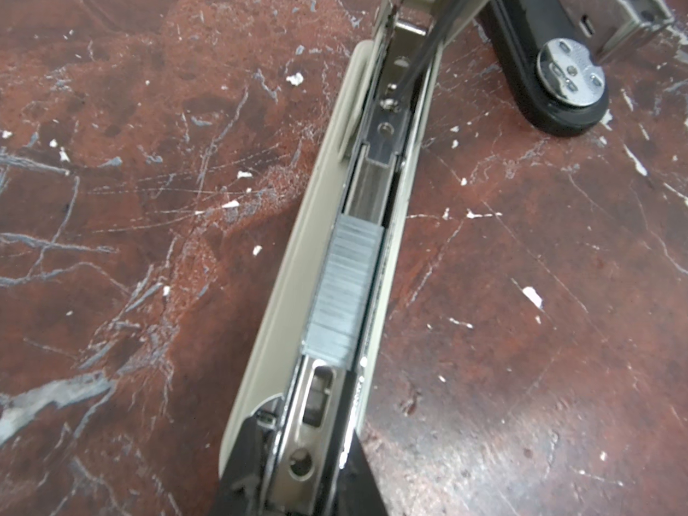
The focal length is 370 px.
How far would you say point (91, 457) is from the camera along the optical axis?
99mm

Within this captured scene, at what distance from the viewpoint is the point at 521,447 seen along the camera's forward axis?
12.7 centimetres

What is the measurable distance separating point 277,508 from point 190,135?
0.108 meters

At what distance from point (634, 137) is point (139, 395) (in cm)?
20.8

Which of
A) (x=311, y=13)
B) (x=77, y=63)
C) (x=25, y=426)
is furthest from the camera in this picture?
(x=311, y=13)

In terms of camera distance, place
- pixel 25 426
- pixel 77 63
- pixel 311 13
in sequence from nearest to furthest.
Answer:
pixel 25 426 → pixel 77 63 → pixel 311 13

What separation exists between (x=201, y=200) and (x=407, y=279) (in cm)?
7.5

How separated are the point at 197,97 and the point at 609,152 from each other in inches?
6.46

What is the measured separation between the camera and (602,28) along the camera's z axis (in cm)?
13.2

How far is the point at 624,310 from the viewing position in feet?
0.479

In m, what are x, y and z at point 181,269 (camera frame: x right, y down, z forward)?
(-0.053, 0.003, 0.114)

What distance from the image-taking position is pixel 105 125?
117 millimetres

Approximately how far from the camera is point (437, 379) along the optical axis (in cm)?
12.6

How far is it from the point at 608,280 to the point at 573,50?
85mm

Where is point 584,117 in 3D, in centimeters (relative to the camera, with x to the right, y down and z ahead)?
(9.2, -5.2, 15.2)

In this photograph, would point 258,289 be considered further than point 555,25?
No

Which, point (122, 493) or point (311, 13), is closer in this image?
point (122, 493)

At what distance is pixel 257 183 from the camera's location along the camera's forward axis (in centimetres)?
12.5

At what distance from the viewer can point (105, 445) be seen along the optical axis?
100 mm

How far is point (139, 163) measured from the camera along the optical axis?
0.385 feet

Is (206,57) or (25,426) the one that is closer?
(25,426)

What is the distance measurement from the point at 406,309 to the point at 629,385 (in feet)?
0.262

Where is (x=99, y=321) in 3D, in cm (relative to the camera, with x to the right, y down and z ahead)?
(-7.5, 1.8, 10.6)
